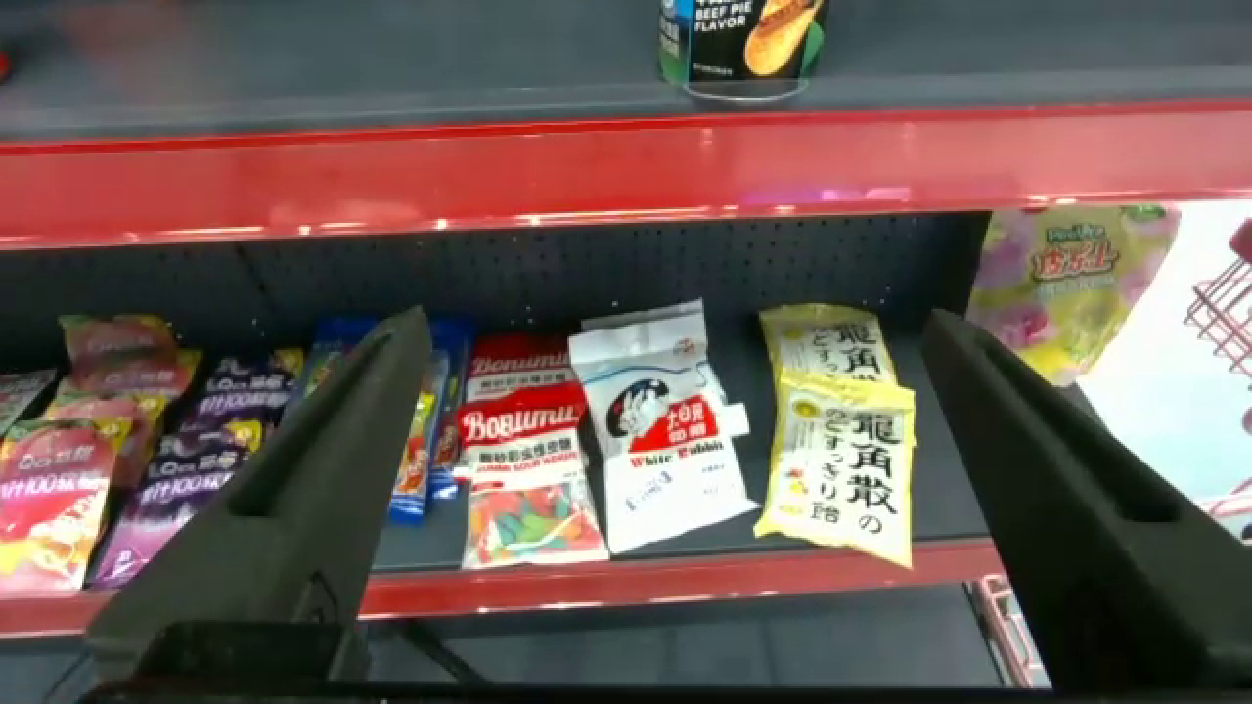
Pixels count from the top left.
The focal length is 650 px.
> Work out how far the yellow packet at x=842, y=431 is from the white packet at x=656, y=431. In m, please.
0.184 m
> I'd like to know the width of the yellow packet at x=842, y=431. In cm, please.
12.7 cm
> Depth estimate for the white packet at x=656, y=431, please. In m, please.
0.611 m
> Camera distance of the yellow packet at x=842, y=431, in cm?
63.0 cm
